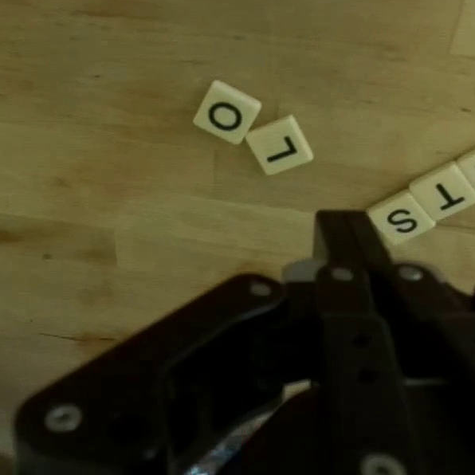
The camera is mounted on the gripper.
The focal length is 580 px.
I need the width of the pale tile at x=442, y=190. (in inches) 0.7
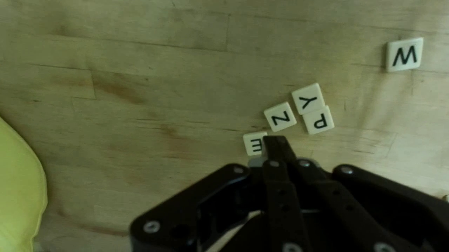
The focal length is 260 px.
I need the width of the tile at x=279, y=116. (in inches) 0.7
